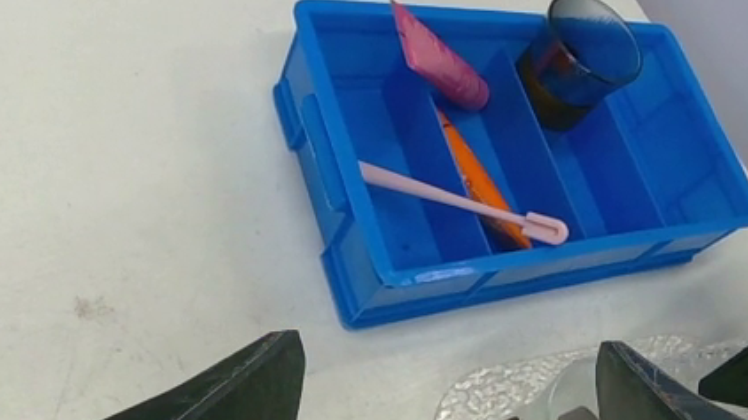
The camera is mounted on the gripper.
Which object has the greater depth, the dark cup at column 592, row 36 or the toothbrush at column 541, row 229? The dark cup.
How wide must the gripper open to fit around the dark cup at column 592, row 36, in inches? 3.5 inches.
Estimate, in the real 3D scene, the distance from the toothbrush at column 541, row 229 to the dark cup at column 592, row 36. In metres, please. 0.192 metres.
